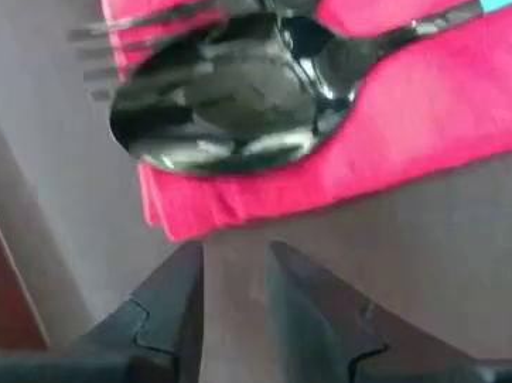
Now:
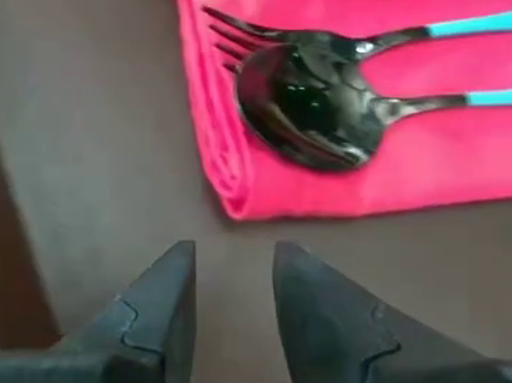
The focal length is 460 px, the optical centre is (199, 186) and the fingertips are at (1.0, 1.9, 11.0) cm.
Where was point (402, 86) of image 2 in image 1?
[381, 13]
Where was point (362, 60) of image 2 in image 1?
out of view
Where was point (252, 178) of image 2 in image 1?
[162, 206]
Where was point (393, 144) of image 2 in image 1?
[370, 101]
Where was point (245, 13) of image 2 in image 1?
out of view
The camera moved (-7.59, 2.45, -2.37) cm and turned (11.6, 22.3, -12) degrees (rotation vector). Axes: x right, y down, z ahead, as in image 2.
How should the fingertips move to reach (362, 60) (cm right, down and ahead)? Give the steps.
Same point in image 1: out of view, so can't triangulate
Estimated depth ≈ 15.8 cm
Right of the camera = (x - centre x) × depth / focal length = (362 - 199) × 15.8 / 460 = 5.6 cm
Down from the camera = (y - centre y) × depth / focal length = (60 - 186) × 15.8 / 460 = -4.3 cm
From the fingertips = (right, down, depth) - fingertips = (5.6, -4.3, 15.8) - (1.0, 1.9, 11.0) = (4.6, -6.2, 4.8) cm
Is that point where the fingertips would close? no
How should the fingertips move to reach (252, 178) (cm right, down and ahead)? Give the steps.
Same point in image 1: (162, 206)
Lens distortion: small
Without the rotation = (162, 206) rotated by (-11.6, -22.3, 12) degrees = (-53, 280)
Parallax in x = -53 - 252 = -305 px
Pixels from centre = -53 - 199 = -252 px
Depth = (focal length × move right - pixels from centre × move ahead) / parallax = (460 × (-7.59) - (-252) × (-2.37)) / (-305) = (-3491.4 - 597.24) / (-305) = -4088.64 / (-305) = 13.4 cm
Right of the camera = (x - centre x) × depth / focal length = (252 - 199) × 13.4 / 460 = 1.5 cm
Down from the camera = (y - centre y) × depth / focal length = (178 - 186) × 13.4 / 460 = -0.2 cm
From the fingertips = (right, down, depth) - fingertips = (1.5, -0.2, 13.4) - (1.0, 1.9, 11.0) = (0.5, -2.1, 2.4) cm
Is that point where the fingertips would close? no
